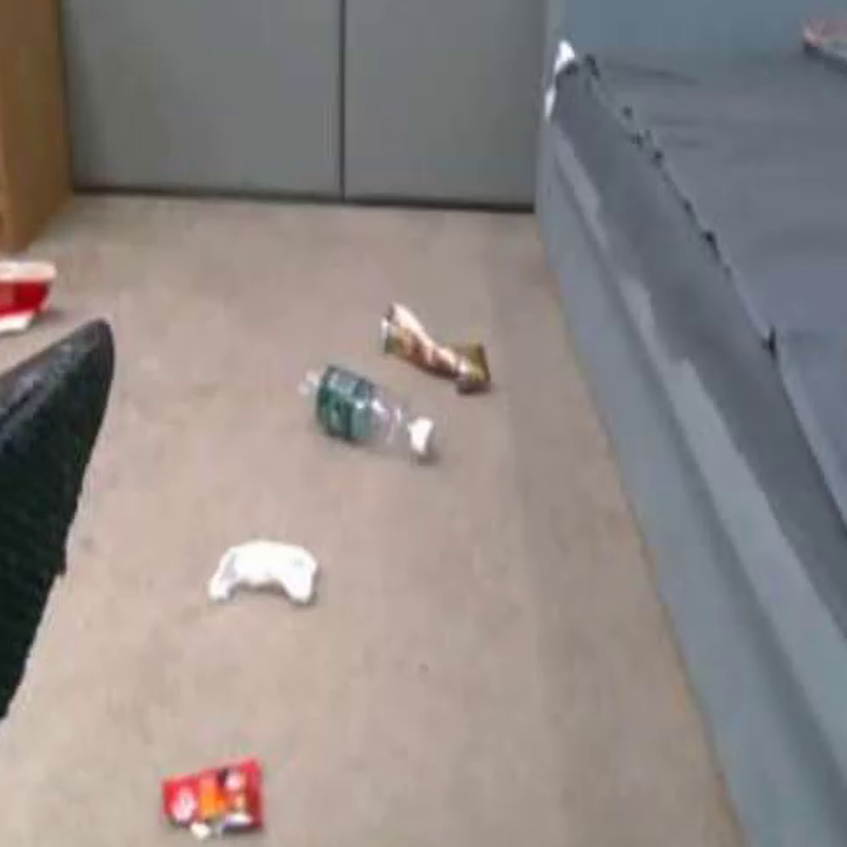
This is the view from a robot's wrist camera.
I need the length of the red snack packet located at x=219, y=801. Report lengths in cm. Format: JSON -> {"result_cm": 7}
